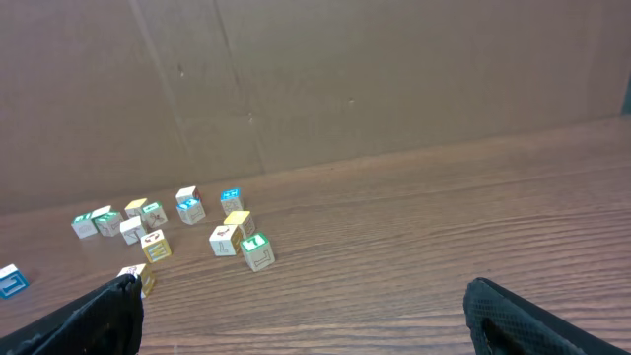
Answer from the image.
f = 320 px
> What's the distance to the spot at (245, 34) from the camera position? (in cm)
54.3 centimetres
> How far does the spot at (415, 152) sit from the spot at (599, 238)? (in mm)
310 millimetres
